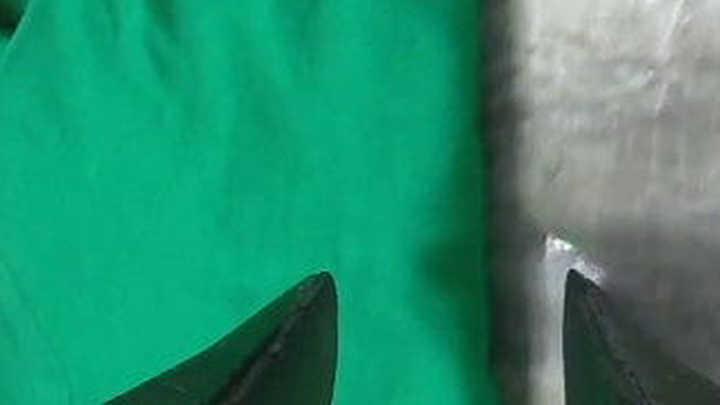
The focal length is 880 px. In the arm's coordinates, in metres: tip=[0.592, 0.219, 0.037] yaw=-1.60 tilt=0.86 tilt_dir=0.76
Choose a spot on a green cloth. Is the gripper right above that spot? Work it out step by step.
Green cloth: pixel (201, 101)
Going straight down, the gripper lands at: (500, 268)
Gap right in the picture ≈ -0.077 m
Gap up in the picture ≈ 0.022 m
Picture right, in the arm's axes = (cos(yaw), sin(yaw)) = (cos(-1.60), sin(-1.60)) = (-0.029, -1.000)
Picture up, in the arm's axes = (-sin(yaw), cos(yaw)) = (1.000, -0.029)
Move = gap right · picture right + gap up · picture up = -0.077 · (-0.029, -1.000) + 0.022 · (1.000, -0.029) = (0.024, 0.076) m
Goal = tip + move = (0.592, 0.219) + (0.024, 0.076) = (0.616, 0.295) m
Distance to move = √(0.024² + 0.076²) = 0.080 m
Lined up (within 0.02 m)? 0.080 ≥ 0.02, so no
